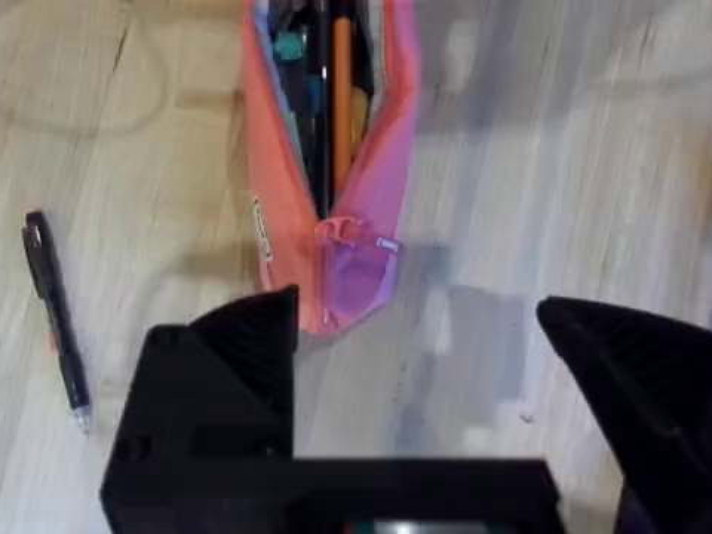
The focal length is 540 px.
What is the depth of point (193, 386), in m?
0.13
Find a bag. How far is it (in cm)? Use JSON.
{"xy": [330, 254], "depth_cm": 25.7}
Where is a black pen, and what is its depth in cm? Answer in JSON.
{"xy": [37, 236], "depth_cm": 34.3}
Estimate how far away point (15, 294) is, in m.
0.35
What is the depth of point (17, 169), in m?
0.35
